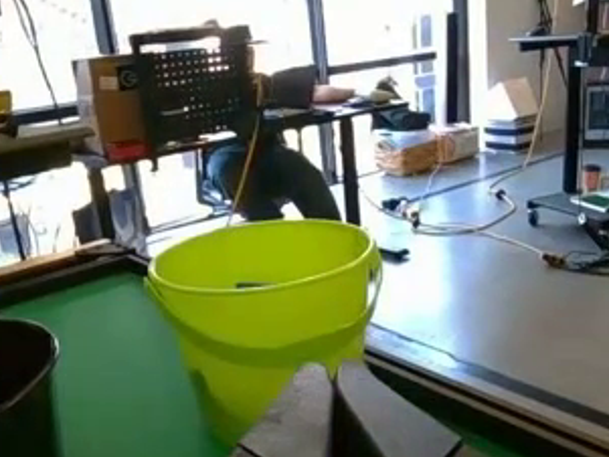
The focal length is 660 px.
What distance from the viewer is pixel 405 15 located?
486.5 centimetres

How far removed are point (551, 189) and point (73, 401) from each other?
4264 mm

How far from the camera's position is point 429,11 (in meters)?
4.982

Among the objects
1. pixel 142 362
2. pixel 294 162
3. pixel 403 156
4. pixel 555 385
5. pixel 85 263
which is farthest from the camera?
pixel 403 156

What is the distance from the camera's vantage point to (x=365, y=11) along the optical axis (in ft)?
15.257

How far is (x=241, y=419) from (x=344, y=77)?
4.403m

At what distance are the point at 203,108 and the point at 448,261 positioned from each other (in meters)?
1.468

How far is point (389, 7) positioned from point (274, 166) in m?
2.257

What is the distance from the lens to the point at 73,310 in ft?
2.236

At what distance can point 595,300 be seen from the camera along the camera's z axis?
270.5cm

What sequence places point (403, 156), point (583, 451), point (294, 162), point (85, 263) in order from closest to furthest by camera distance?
point (583, 451)
point (85, 263)
point (294, 162)
point (403, 156)

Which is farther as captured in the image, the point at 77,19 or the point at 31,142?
the point at 77,19

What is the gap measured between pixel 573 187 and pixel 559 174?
764 mm

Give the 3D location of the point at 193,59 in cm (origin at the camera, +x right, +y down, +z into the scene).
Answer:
(-44.3, -66.3, 262.1)

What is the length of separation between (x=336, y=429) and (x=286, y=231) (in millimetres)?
405

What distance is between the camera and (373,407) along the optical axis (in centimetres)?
8.3

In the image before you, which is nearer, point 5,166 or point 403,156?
point 5,166

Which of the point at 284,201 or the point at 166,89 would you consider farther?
the point at 284,201

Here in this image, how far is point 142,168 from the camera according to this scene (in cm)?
349.8

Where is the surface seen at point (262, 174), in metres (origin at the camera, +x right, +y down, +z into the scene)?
(-0.201, -0.243, 3.057)

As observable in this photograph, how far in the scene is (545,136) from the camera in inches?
210.67

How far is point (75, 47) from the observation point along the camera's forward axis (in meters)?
3.439

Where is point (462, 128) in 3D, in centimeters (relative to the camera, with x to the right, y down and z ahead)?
(119.5, -75.4, 512.9)
